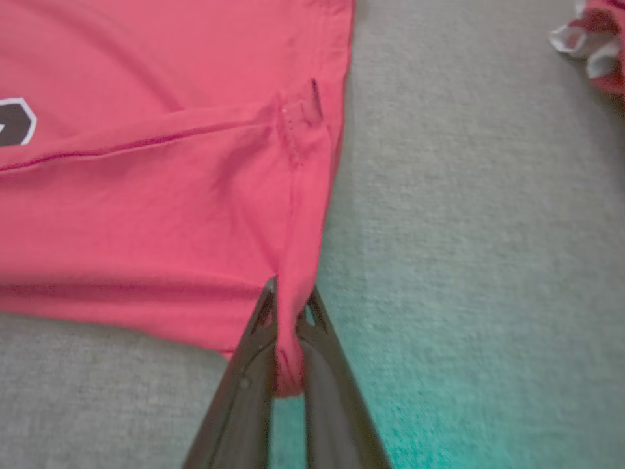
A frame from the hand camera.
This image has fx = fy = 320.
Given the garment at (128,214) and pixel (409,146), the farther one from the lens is pixel (409,146).
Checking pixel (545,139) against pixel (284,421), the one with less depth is pixel (284,421).
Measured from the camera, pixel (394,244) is 116 mm away.
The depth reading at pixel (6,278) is 96 mm.
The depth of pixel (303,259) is 99 mm.
